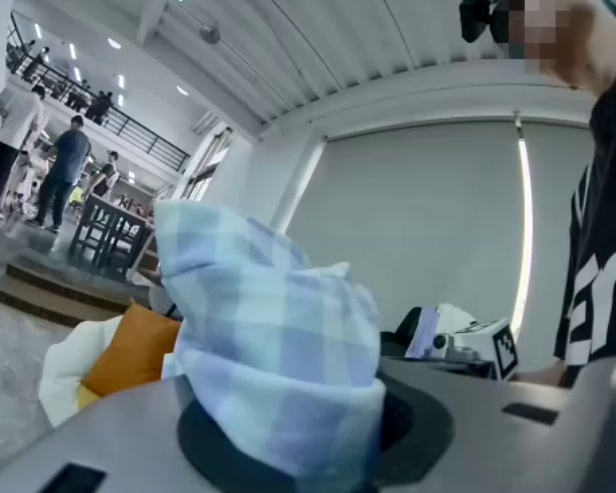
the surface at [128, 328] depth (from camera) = 77 cm
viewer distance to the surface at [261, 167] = 234 cm
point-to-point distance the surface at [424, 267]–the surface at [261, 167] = 208 cm
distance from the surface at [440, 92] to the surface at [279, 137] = 184 cm
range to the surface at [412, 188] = 133 cm
